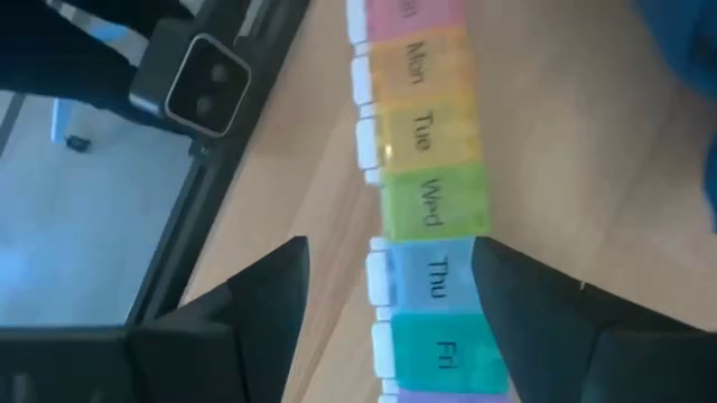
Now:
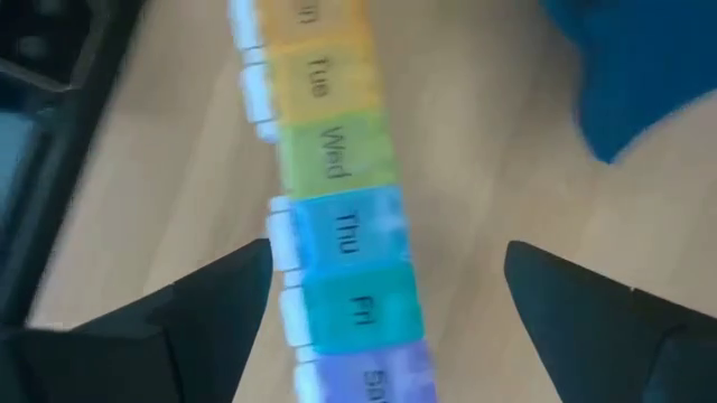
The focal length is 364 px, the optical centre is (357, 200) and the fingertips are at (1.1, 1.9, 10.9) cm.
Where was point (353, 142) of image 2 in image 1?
[449, 194]
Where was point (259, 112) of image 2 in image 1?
[367, 160]
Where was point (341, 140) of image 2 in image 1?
[437, 191]
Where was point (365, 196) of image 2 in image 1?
[457, 245]
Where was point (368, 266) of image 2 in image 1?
[455, 313]
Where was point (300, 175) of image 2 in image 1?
[398, 220]
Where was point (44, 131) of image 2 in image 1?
[201, 164]
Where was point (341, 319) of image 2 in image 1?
[425, 360]
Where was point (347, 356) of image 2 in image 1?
[428, 396]
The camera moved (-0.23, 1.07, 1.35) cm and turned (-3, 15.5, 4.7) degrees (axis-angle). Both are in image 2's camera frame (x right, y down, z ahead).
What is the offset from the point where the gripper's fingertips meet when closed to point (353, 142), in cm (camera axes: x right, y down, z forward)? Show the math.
Same point in image 1: (449, 194)
Lens distortion: small
Corrected for the turn = (449, 194) rotated by (3, -15.5, -4.7) degrees = (347, 172)
Disparity in y = 172 - 142 = 30 px
Pixels from centre = 172 - 200 = -28 px
Depth = (focal length * move down - pixels from centre * move ahead) / disparity = (364 * 1.07 - (-28) * 1.35) / 30 = (389.48 - (-37.8)) / 30 = 427.28 / 30 = 14.2 cm
Right of the camera = (x - centre x) * depth / focal length = (353 - 357) * 14.2 / 364 = -0.2 cm
Down from the camera = (y - centre y) * depth / focal length = (142 - 200) * 14.2 / 364 = -2.3 cm
From the fingertips = (right, down, depth) - fingertips = (-0.2, -2.3, 14.2) - (1.1, 1.9, 10.9) = (-1.3, -4.2, 3.3) cm
If I closed now, would that point be between the fingertips? no
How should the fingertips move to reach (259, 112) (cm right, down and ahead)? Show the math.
Same point in image 1: (367, 160)
Lens distortion: small
Corrected for the turn = (367, 160) rotated by (3, -15.5, -4.7) degrees = (262, 142)
Disparity in y = 142 - 112 = 30 px
Pixels from centre = 142 - 200 = -58 px
Depth = (focal length * move down - pixels from centre * move ahead) / disparity = (364 * 1.07 - (-58) * 1.35) / 30 = (389.48 - (-78.3)) / 30 = 467.78 / 30 = 15.6 cm
Right of the camera = (x - centre x) * depth / focal length = (259 - 357) * 15.6 / 364 = -4.2 cm
Down from the camera = (y - centre y) * depth / focal length = (112 - 200) * 15.6 / 364 = -3.8 cm
From the fingertips = (right, down, depth) - fingertips = (-4.2, -3.8, 15.6) - (1.1, 1.9, 10.9) = (-5.3, -5.7, 4.7) cm
If I closed now, would that point be between the fingertips? no
